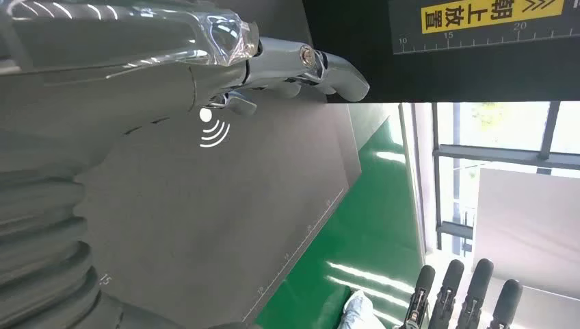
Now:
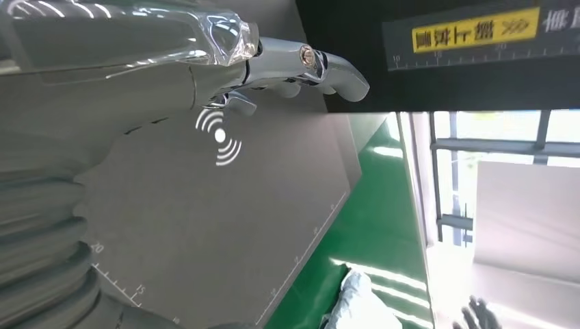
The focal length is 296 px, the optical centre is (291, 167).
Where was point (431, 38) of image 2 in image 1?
[442, 17]
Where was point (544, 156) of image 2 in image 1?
[548, 167]
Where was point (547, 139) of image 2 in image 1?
[551, 149]
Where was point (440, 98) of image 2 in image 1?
[449, 86]
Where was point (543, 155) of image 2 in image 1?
[547, 165]
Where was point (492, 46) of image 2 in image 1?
[511, 25]
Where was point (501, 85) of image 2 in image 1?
[518, 71]
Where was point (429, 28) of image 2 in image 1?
[440, 6]
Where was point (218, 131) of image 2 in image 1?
[203, 110]
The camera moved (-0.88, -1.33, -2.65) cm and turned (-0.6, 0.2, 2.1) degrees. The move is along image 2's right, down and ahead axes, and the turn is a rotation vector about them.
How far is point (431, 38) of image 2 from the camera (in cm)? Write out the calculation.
Same point in image 1: (442, 17)
Lens distortion: small
Corrected for the turn = (442, 17) rotated by (0.6, -0.2, -2.1) degrees = (436, 8)
Disparity in y = 8 − 38 = -30 px
Pixels from centre = 8 − 167 = -159 px
Depth = (focal length × move down − pixels from centre × move ahead) ÷ disparity = (296 × (-1.33) − (-159) × (-2.65)) ÷ (-30) = (-393.68 − 421.35) ÷ (-30) = -815.03 ÷ (-30) = 27.2 cm
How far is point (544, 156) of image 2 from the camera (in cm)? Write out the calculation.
Same point in image 1: (548, 167)
Lens distortion: small
Corrected for the turn = (548, 167) rotated by (0.6, -0.2, -2.1) degrees = (546, 155)
Disparity in x = 546 − 544 = 2 px, too small to triangulate
Depth by eye ≈ 219.1 cm
